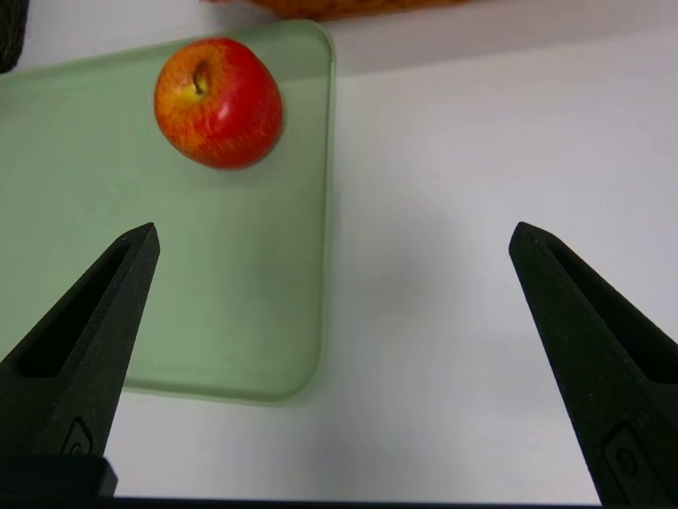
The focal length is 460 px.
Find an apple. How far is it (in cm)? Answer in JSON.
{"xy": [219, 104], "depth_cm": 26.7}
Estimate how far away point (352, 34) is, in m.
0.329
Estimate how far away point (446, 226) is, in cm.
28.2
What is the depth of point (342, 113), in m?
0.319
